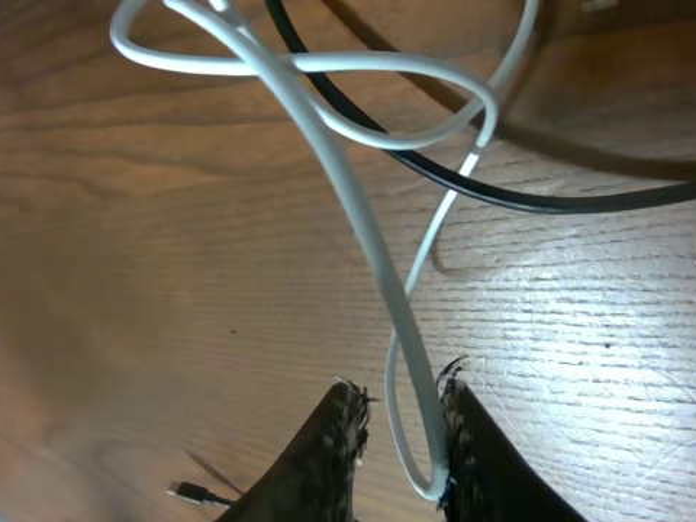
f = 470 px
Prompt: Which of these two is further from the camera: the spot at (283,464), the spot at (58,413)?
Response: the spot at (58,413)

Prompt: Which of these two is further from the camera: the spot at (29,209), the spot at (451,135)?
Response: the spot at (29,209)

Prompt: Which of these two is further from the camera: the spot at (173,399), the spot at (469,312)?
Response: the spot at (173,399)

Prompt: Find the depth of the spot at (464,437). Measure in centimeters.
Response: 7.0 centimeters

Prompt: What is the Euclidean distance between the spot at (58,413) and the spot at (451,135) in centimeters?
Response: 43.9 centimeters

